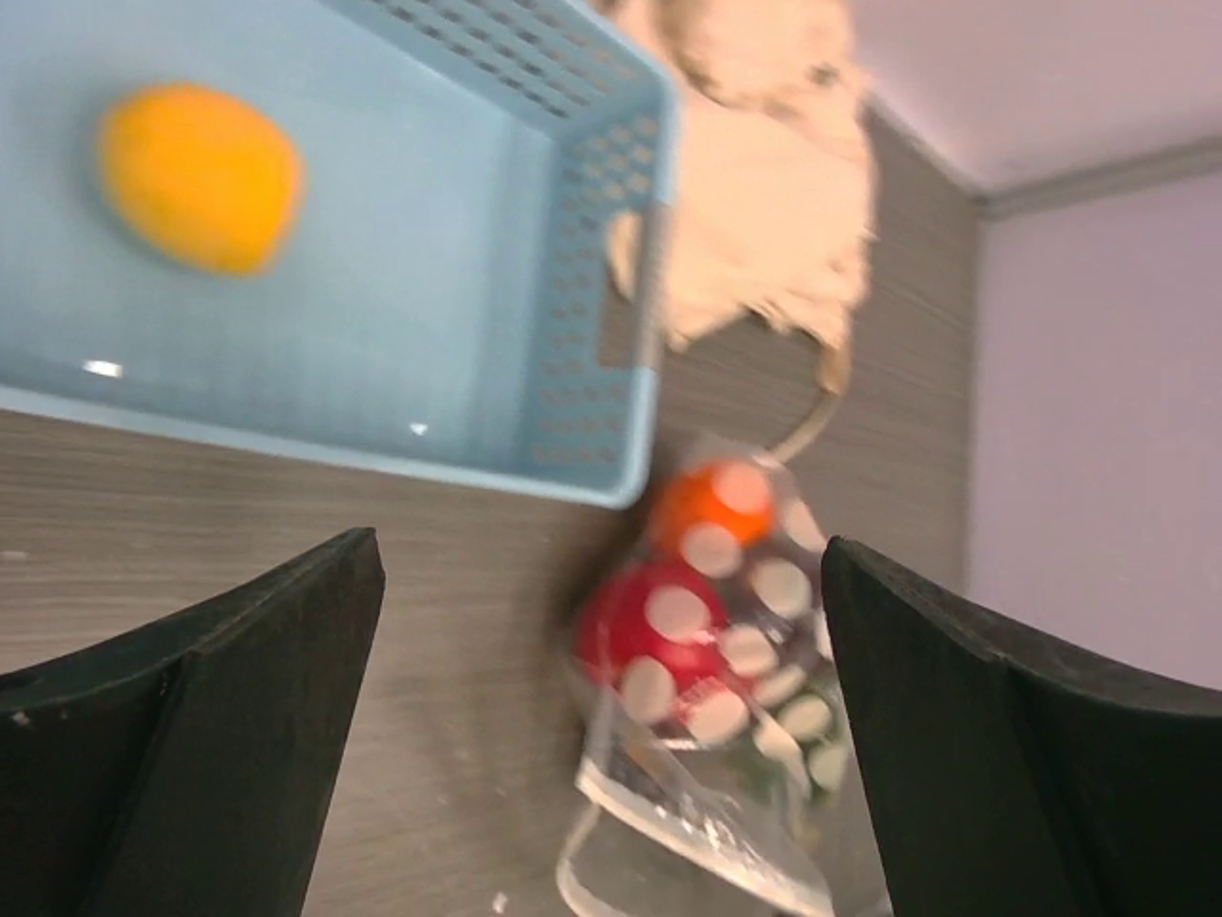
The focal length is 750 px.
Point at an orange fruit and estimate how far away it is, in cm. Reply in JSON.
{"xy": [201, 176], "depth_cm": 23.7}
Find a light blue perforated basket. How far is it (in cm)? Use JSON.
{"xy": [478, 134], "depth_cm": 37.5}
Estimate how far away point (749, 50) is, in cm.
47.1
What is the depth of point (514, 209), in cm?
39.1
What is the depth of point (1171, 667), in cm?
69.8
